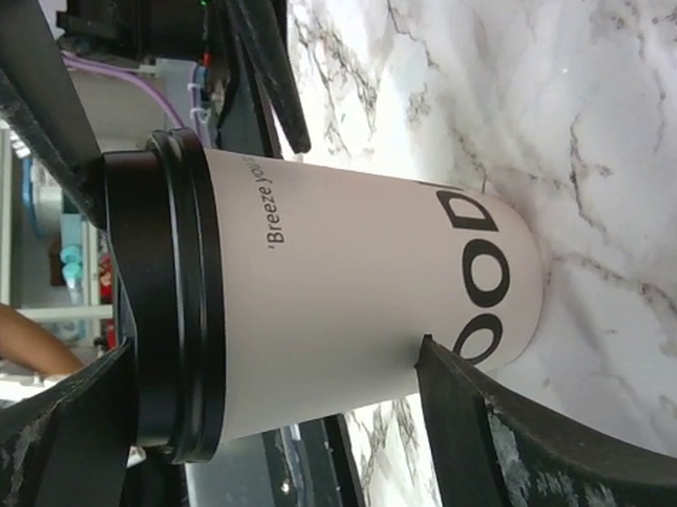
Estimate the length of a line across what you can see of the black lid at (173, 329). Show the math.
True size ≈ 8.1 cm
Edges: (154, 134), (186, 461)
Size in pixels = √((186 − 154)² + (461 − 134)²) = 329 px
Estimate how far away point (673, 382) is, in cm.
13.2
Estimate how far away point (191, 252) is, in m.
0.121
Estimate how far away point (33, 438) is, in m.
0.089
